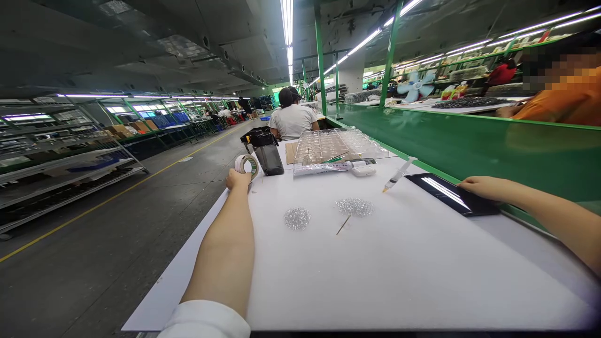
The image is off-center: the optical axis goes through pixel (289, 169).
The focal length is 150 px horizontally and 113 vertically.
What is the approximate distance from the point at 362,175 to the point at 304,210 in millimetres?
208

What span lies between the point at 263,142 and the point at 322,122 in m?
1.540

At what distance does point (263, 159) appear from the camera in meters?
0.490

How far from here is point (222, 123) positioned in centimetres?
714.6

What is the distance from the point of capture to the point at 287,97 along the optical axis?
4.164ft

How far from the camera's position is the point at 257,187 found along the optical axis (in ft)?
1.439

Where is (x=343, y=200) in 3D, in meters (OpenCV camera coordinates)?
(0.117, 0.091, 0.324)

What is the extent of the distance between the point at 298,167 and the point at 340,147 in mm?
288

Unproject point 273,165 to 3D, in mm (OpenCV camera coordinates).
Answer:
(-58, -21, 505)

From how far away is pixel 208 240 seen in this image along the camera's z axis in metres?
0.219

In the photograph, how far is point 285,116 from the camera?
1.293 m

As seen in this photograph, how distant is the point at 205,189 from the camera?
1.975 meters

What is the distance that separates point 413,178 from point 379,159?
0.163 m

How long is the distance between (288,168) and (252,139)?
7.60 inches

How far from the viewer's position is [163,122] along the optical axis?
5.760 metres

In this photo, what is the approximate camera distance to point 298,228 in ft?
0.898

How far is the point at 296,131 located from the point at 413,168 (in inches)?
41.87

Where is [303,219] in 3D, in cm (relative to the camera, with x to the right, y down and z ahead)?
(2.7, 12.9, 29.0)
